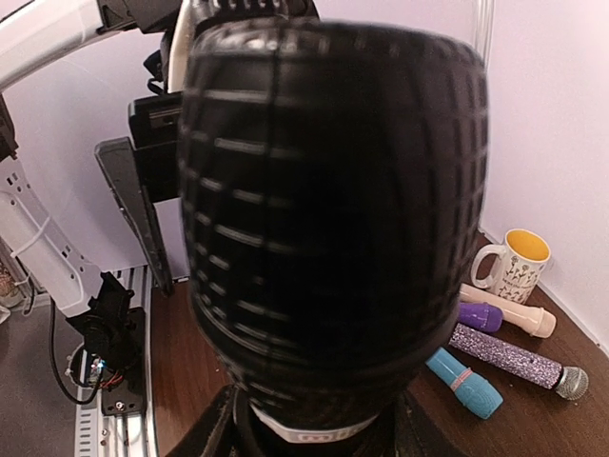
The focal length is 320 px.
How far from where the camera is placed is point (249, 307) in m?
0.05

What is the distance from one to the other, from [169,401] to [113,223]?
0.34m

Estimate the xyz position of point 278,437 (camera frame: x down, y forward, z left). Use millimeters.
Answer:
(50, 65, 7)

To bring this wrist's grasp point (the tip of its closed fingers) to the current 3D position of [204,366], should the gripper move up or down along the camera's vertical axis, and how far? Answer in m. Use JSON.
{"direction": "down", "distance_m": 0.148}

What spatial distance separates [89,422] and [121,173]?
1.368 ft

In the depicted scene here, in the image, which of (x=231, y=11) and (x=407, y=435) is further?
(x=231, y=11)

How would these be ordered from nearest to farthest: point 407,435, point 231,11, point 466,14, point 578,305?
point 407,435
point 231,11
point 578,305
point 466,14

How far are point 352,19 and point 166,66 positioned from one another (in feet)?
1.31

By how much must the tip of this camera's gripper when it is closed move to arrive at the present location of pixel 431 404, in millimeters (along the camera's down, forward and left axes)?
(183, 274, -162)

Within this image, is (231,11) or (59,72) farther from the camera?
(59,72)

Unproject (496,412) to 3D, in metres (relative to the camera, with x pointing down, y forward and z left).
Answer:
(0.255, 0.340, -0.256)

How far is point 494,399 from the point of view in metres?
0.32

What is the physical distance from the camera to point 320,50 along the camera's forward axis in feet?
0.11

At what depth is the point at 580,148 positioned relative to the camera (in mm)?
412

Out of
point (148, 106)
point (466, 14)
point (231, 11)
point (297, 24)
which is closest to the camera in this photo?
point (297, 24)

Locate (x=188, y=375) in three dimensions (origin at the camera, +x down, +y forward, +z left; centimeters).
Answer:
(21.4, 40.8, 17.3)

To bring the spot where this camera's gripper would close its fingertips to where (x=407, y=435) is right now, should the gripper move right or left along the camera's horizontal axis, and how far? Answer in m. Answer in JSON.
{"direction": "right", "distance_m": 0.021}

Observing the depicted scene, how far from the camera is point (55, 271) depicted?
28.3 centimetres

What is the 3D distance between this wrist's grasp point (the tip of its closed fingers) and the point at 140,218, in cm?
10.8

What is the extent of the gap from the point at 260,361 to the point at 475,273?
1.747 ft

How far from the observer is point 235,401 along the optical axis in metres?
0.07

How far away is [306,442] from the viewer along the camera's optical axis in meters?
0.06

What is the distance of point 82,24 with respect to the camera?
160 millimetres

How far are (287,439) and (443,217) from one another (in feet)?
0.20

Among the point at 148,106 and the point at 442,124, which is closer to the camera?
the point at 442,124

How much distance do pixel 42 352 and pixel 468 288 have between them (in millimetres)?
749

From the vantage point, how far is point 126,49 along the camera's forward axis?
38.4cm
